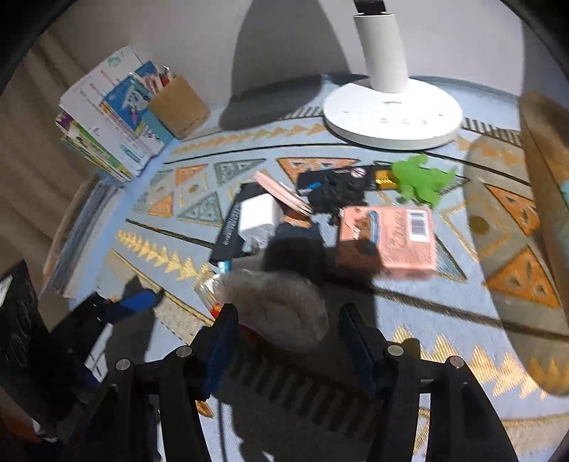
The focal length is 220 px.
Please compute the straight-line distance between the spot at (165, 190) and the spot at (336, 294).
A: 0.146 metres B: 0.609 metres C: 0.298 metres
C: 0.298 metres
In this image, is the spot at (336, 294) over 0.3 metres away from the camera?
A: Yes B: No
B: No
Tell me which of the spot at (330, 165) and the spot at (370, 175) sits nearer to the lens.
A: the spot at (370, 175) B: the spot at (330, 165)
A: the spot at (370, 175)
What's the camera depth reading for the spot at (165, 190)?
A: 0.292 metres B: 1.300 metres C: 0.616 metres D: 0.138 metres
A: 0.292 metres
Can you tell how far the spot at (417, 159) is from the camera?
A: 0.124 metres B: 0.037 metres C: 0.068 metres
A: 0.124 metres
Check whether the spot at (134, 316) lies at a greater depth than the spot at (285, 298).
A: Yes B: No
A: Yes
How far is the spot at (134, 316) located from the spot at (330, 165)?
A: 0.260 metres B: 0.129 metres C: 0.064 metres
A: 0.260 metres
